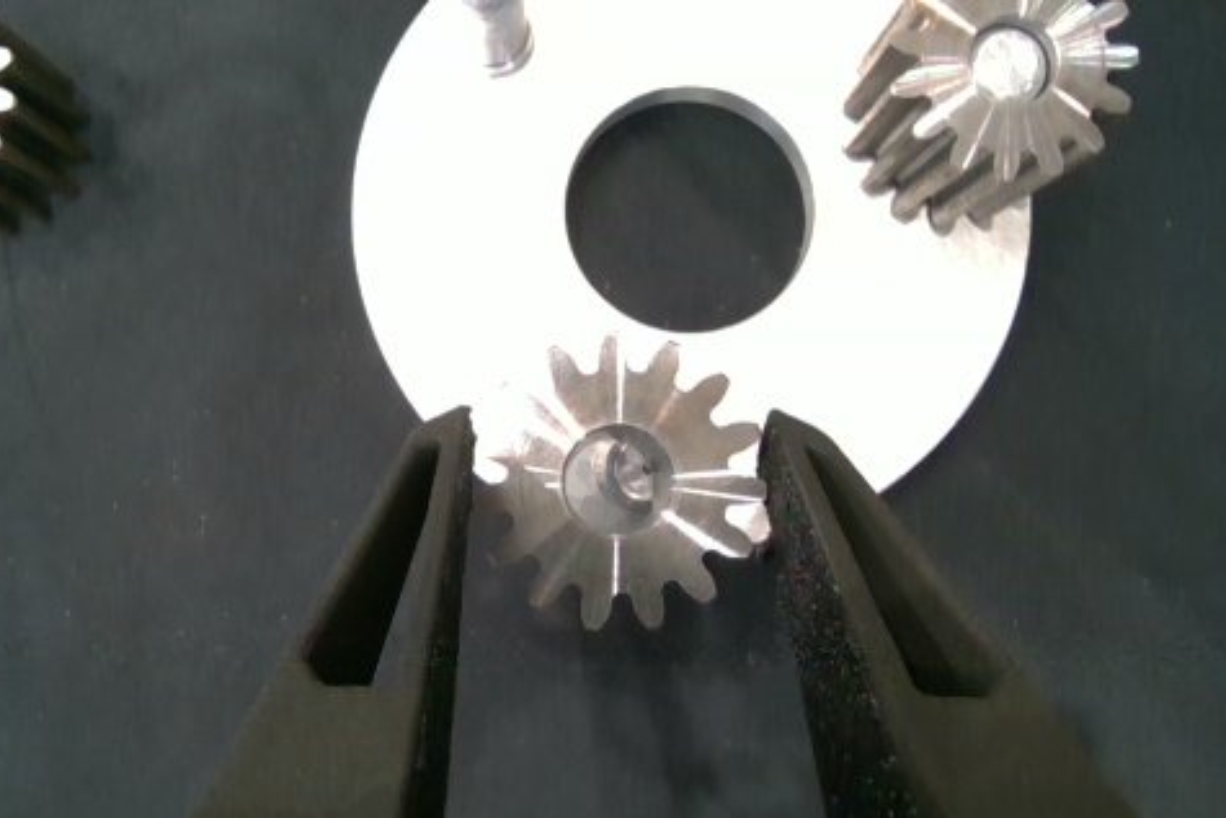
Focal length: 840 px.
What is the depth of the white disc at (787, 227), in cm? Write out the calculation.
Real size ~ 13.5 cm
Edges: (357, 162), (1023, 264)
Size in pixels = sqrt((1023 - 357)**2 + (264 - 162)**2) = 674 px
Distance from the camera = focal length * real size / size in pixels = 840 * 13.5 / 674 = 16.8 cm
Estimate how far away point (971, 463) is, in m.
0.174
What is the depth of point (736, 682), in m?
0.176
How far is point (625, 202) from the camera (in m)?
0.174
